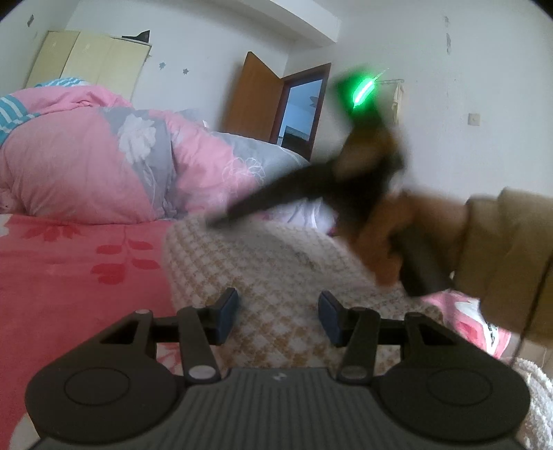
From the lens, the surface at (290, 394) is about 0.054 m away.
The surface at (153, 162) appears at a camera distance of 0.514 m.
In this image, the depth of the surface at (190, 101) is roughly 2.335 m.
